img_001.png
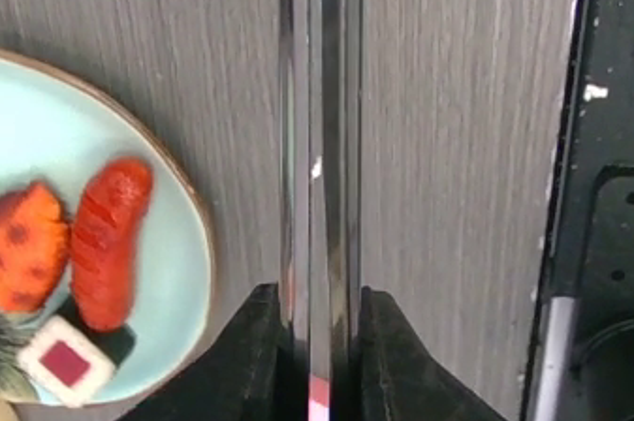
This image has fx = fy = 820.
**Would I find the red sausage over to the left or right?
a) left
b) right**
a

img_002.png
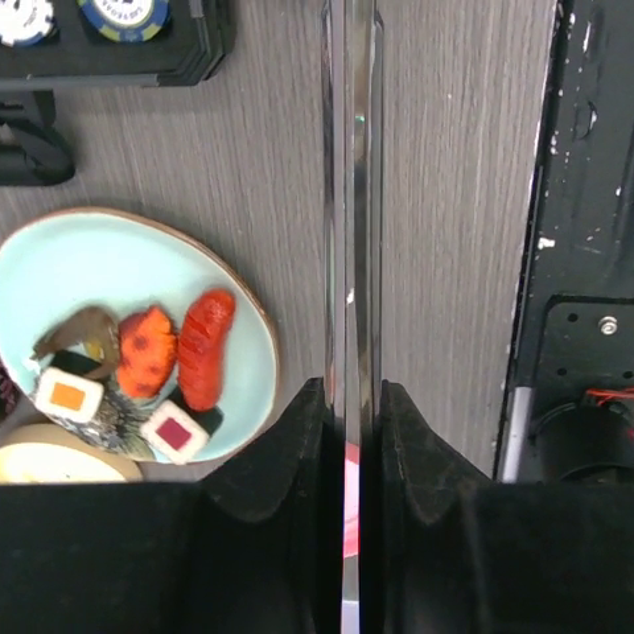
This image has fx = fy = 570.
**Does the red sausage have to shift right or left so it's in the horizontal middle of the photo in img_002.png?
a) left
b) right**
b

